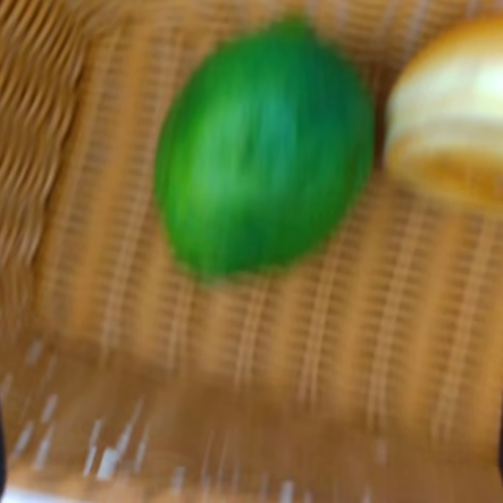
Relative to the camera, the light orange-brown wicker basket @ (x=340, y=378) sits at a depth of 0.266 m.
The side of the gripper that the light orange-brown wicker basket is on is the right.
